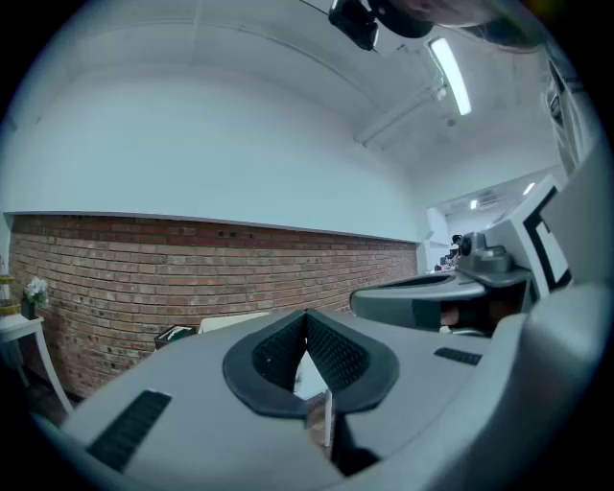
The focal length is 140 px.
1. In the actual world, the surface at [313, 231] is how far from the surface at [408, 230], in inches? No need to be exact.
69
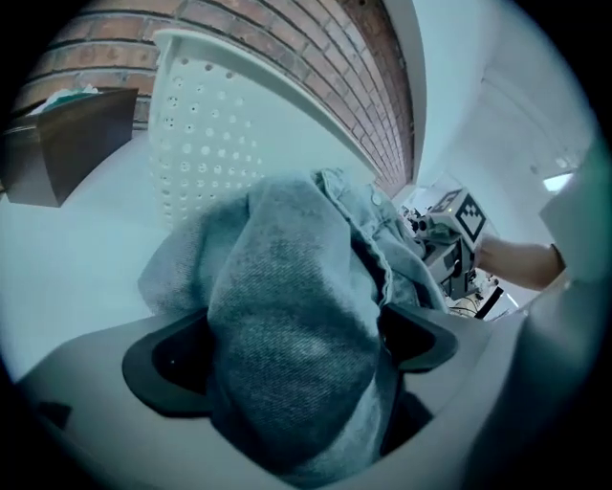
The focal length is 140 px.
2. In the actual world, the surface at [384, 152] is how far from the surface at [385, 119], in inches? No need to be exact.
13
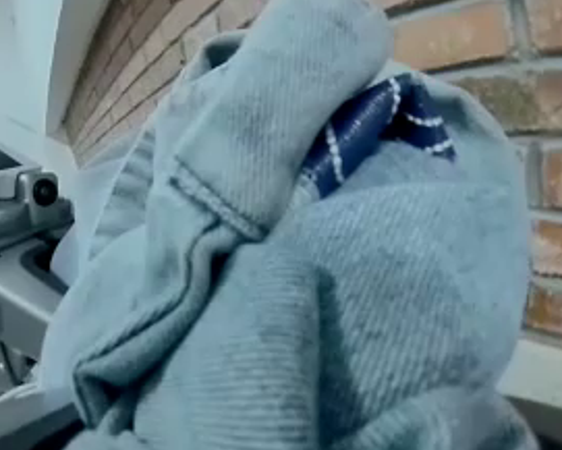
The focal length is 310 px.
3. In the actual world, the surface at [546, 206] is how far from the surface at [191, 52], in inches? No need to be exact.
21
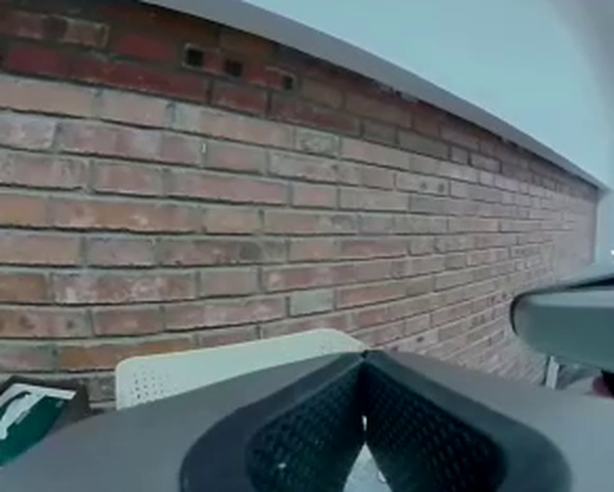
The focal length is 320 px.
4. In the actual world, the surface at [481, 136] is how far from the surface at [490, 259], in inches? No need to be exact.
18
